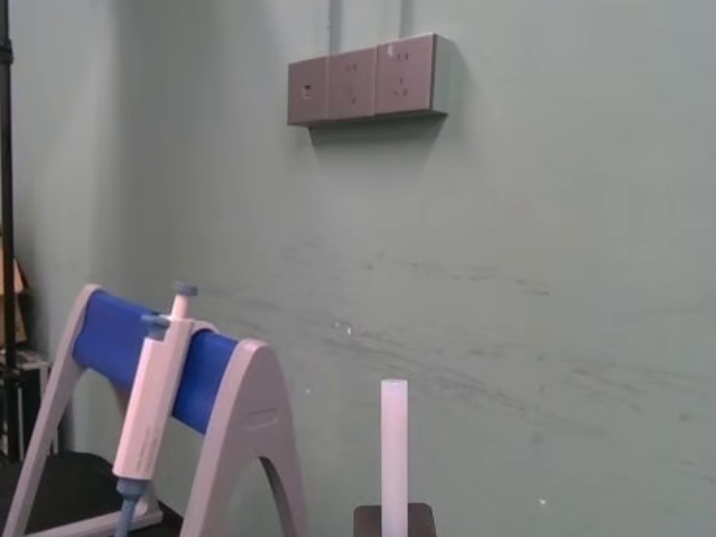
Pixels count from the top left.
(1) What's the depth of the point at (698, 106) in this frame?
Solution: 56 cm.
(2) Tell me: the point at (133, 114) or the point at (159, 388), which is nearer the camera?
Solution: The point at (159, 388).
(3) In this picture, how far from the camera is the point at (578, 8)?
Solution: 64 cm.
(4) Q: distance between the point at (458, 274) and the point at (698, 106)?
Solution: 30 cm.
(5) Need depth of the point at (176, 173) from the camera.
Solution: 120 cm.
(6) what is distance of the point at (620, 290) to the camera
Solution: 61 cm.
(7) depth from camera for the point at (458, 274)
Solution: 74 cm.
